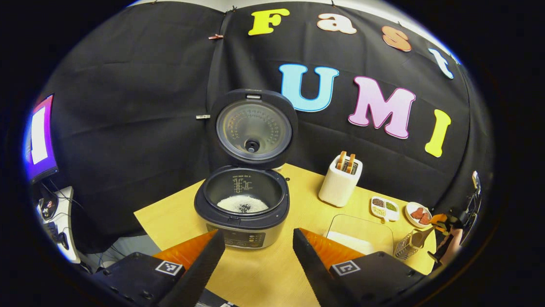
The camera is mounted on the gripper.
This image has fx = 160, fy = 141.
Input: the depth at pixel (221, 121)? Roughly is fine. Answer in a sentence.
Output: The range from the camera to pixel (221, 121) is 38 cm.
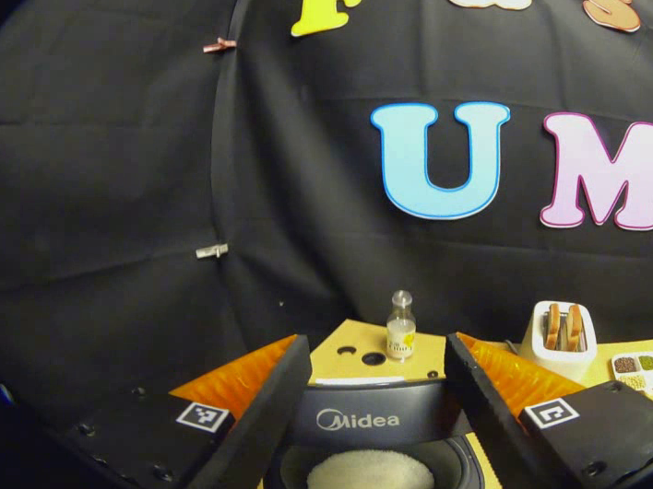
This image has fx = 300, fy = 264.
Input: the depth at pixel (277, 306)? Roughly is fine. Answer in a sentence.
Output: The range from the camera to pixel (277, 306) is 90 cm.
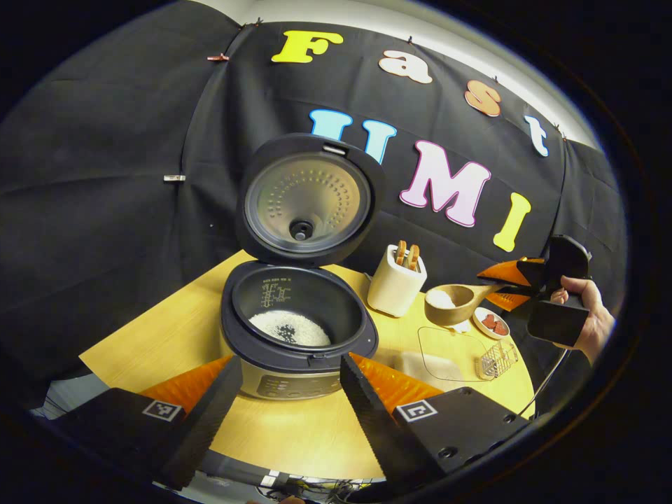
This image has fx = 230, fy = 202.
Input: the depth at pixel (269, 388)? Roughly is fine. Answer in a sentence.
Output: The range from the camera to pixel (269, 388) is 22 cm.
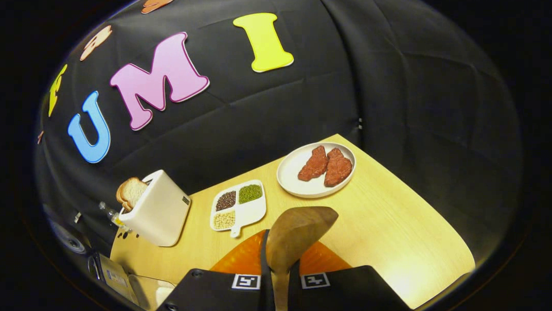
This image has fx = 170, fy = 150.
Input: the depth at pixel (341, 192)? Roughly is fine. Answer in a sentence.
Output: The range from the camera to pixel (341, 192) is 33 cm.
